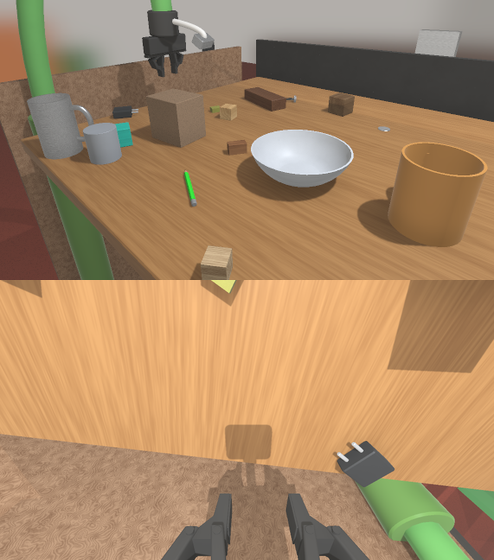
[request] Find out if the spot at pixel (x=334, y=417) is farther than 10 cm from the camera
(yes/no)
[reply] yes
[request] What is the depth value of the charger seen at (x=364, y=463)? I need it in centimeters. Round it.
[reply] 21 cm
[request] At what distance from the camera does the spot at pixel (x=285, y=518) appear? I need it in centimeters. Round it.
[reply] 30 cm
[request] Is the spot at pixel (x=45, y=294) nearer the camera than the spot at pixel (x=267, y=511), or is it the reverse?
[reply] the spot at pixel (x=45, y=294)
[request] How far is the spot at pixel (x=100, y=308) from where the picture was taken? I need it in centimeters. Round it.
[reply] 15 cm
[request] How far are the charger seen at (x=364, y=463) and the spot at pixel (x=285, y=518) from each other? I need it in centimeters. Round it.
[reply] 16 cm
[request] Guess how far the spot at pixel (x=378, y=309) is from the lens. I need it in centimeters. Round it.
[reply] 15 cm
